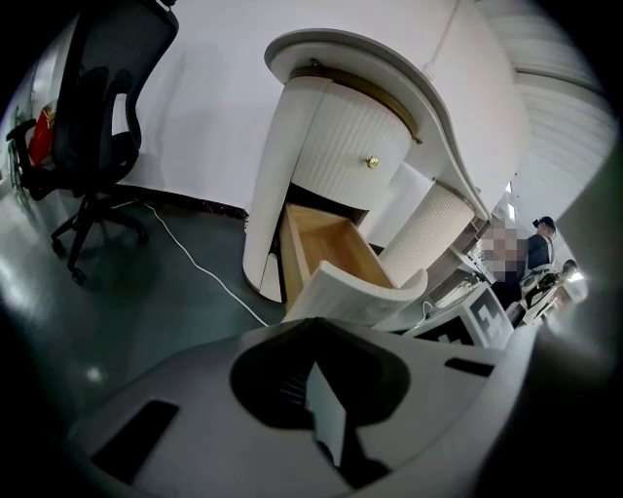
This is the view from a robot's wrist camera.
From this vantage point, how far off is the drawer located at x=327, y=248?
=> Approximately 46.3 cm
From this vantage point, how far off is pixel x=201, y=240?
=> Approximately 61.8 cm
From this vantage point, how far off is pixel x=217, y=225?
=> Approximately 73.0 cm
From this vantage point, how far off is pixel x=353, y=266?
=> Approximately 39.7 cm
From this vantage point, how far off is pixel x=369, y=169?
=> Approximately 26.3 cm
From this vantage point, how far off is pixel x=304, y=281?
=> Approximately 20.3 cm
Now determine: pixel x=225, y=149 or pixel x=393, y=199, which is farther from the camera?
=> Pixel x=393, y=199
